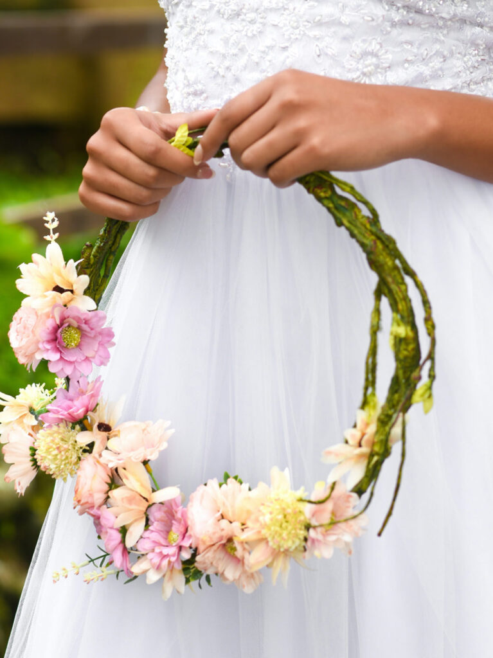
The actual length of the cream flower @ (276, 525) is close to 80 millimetres.
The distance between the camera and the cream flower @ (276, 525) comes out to 842 millimetres.
